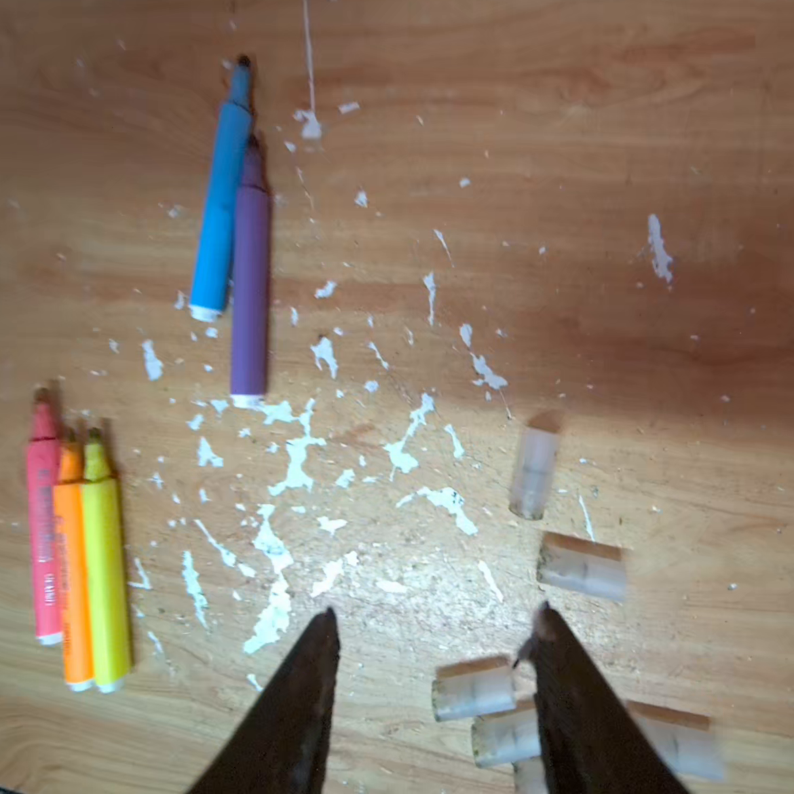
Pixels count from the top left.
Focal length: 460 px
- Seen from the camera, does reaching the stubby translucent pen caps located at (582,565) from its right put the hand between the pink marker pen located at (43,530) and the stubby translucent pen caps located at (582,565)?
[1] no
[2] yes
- 1
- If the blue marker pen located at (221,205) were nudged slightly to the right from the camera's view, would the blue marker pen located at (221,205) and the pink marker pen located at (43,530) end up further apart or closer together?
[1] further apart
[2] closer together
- 1
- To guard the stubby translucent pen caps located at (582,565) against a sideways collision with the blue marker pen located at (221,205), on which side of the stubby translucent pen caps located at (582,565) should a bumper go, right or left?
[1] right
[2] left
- 2
